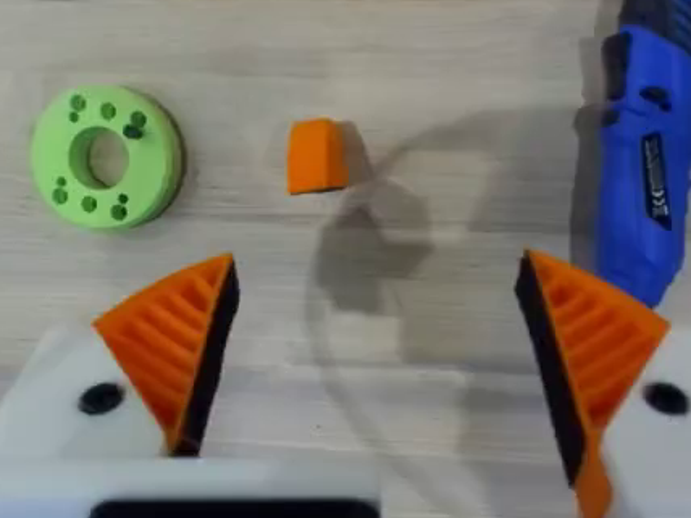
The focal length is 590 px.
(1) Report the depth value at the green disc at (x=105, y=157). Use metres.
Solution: The green disc at (x=105, y=157) sits about 0.380 m away.
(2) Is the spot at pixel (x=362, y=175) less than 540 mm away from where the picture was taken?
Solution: Yes.
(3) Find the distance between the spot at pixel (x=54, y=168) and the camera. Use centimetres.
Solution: It's 36.5 cm away.
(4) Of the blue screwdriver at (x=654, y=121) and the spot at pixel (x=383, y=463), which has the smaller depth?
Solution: It's the blue screwdriver at (x=654, y=121).
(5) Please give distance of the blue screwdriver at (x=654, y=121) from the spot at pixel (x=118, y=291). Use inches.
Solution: My estimate is 13.2 in.
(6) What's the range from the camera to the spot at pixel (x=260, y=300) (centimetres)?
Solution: It's 38.2 cm away.
